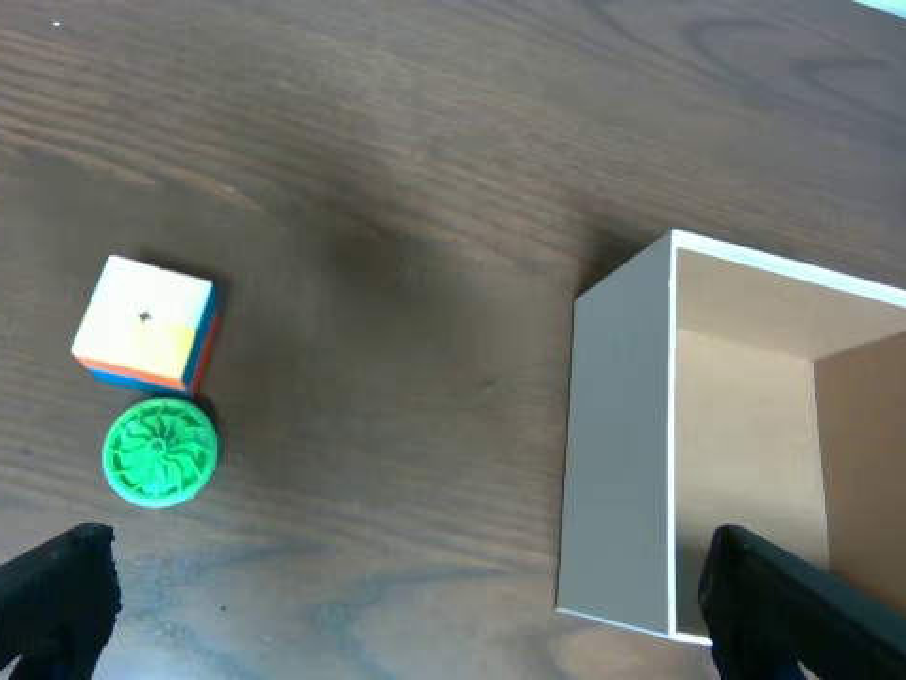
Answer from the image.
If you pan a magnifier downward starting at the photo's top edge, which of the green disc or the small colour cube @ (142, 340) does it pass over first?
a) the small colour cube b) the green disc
a)
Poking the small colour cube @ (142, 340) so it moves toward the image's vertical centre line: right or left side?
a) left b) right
a)
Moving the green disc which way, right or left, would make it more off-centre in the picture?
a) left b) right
a)
